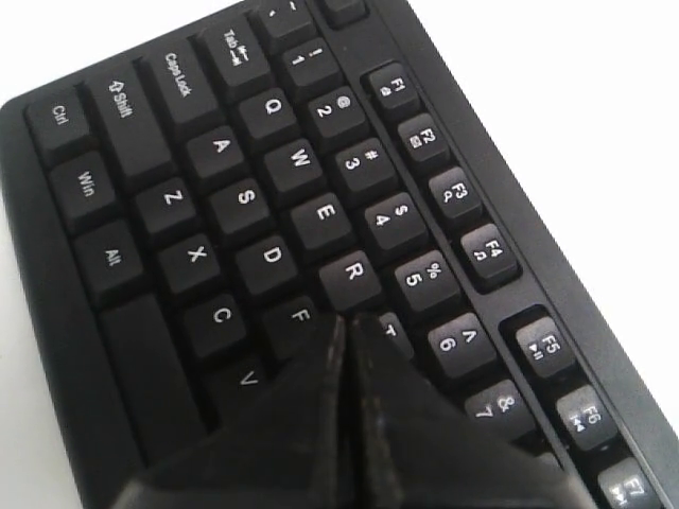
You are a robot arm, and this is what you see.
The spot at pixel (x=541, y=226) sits 149 millimeters from the camera.
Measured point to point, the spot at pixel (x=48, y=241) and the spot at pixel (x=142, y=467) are 69 millimeters apart.
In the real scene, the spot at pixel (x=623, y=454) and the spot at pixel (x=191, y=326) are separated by 114 millimeters, point to point.
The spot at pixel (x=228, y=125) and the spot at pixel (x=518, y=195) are 88 millimeters apart.
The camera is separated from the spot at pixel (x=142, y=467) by 135 millimeters.
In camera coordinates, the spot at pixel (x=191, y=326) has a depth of 141 millimeters.
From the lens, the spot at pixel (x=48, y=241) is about 153 millimeters away.
